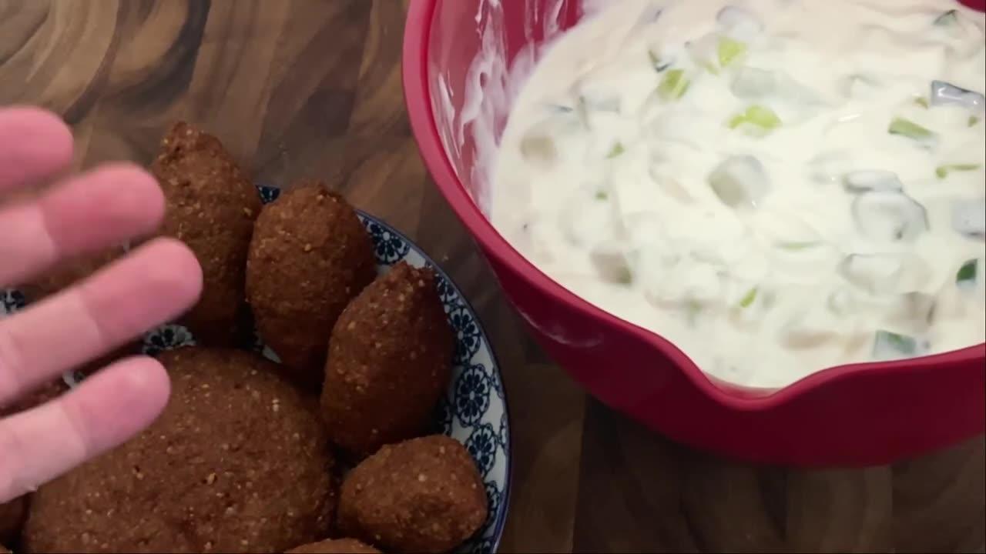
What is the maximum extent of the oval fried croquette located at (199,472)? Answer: 108mm
